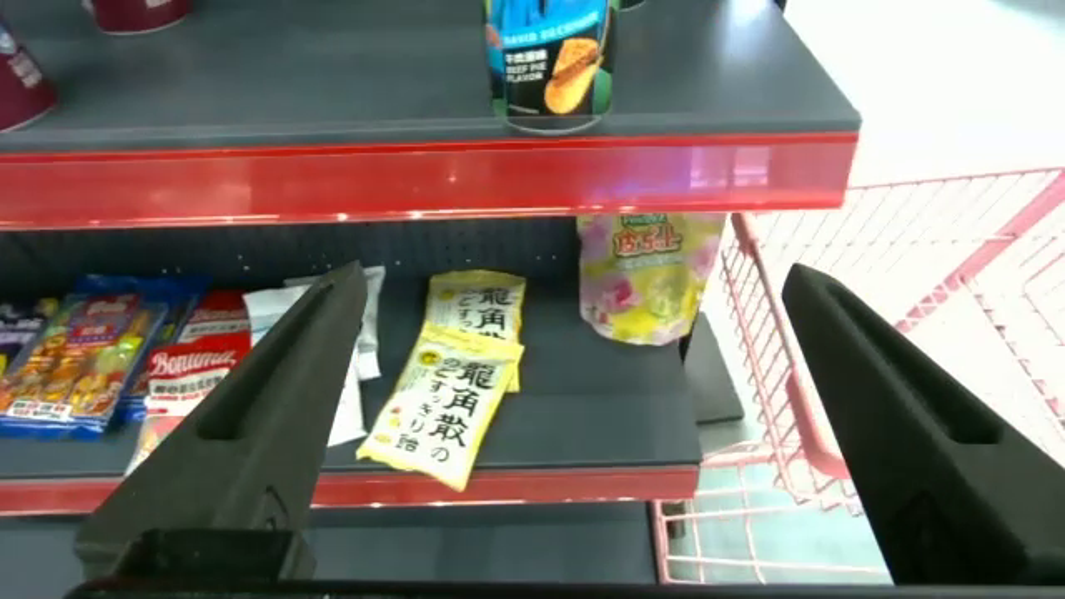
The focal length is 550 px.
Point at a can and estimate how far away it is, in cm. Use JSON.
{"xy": [553, 35], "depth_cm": 24.1}
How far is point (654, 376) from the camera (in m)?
0.669
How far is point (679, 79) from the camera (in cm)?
31.0
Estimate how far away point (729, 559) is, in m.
0.956
